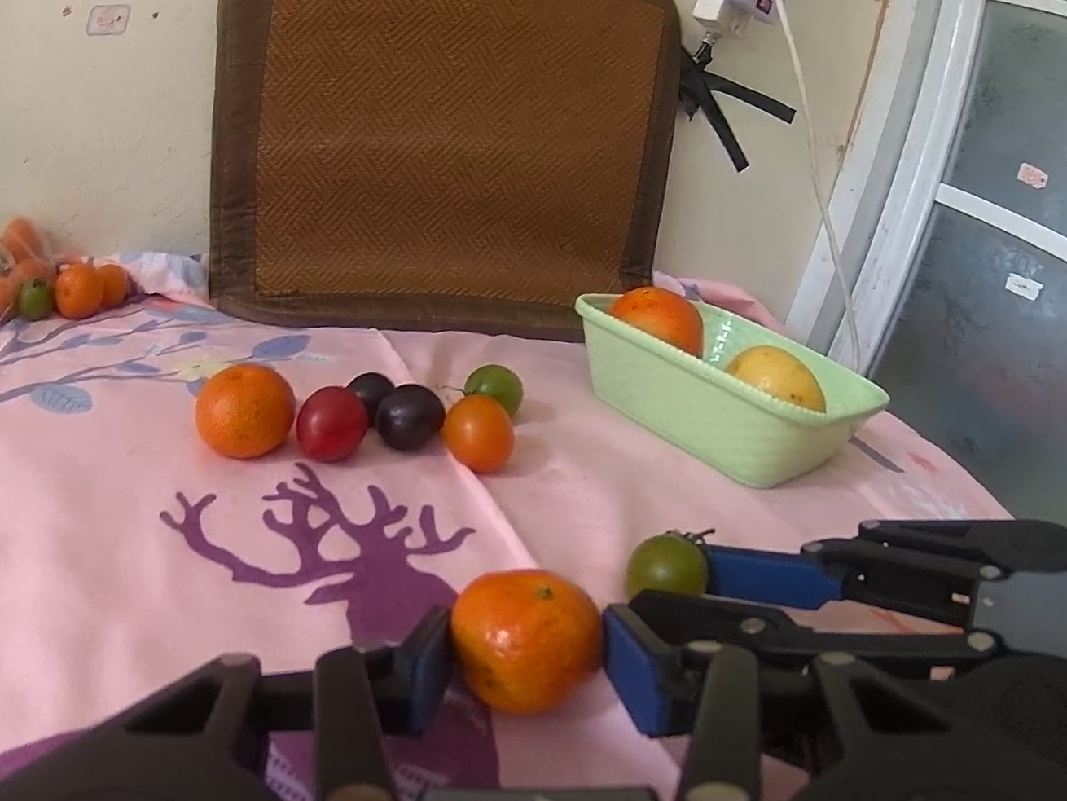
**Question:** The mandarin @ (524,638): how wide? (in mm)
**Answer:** 35mm

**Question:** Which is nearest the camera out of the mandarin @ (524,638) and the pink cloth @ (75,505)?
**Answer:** The mandarin

